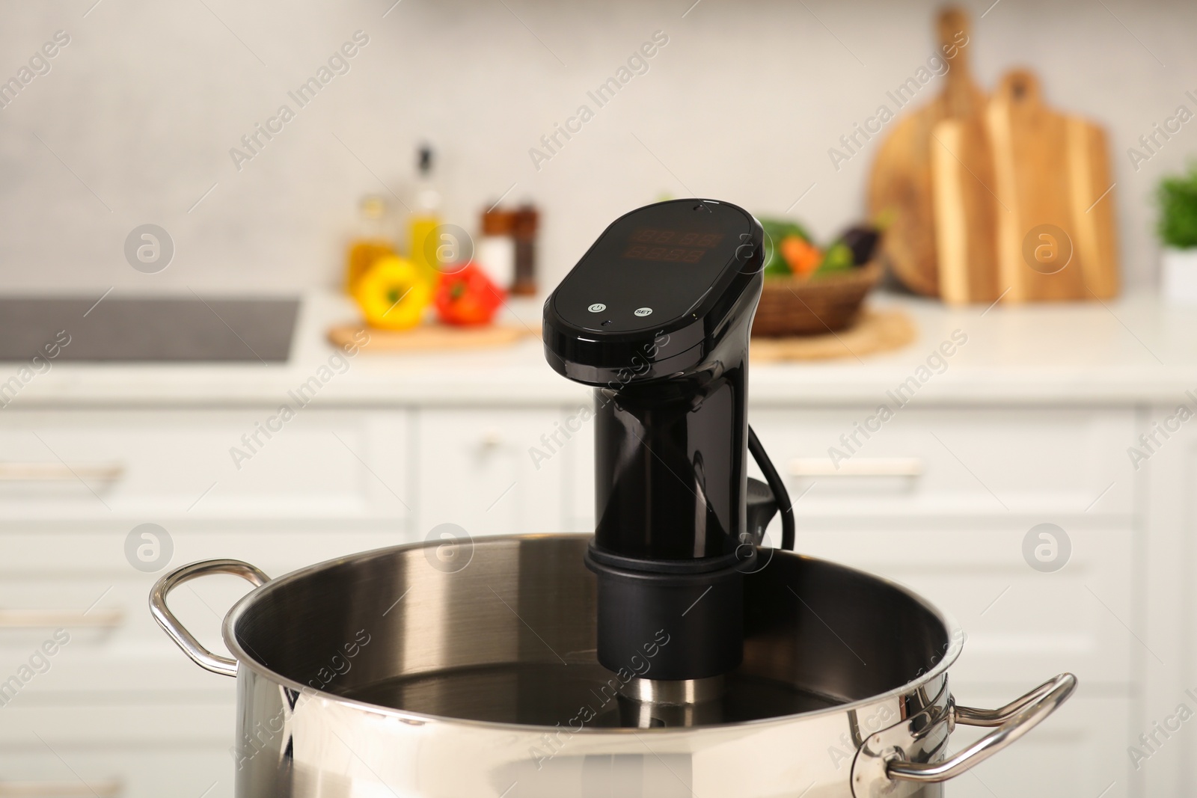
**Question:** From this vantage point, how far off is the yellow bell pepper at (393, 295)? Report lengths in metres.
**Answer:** About 1.84 meters.

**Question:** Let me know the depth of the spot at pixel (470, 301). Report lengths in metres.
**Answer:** About 1.86 meters.

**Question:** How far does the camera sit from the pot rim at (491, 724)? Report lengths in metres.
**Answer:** About 0.73 meters.

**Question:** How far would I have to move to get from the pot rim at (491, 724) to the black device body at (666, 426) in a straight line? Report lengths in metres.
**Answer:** About 0.16 meters.

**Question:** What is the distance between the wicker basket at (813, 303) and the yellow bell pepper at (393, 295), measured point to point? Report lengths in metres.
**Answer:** About 0.44 meters.

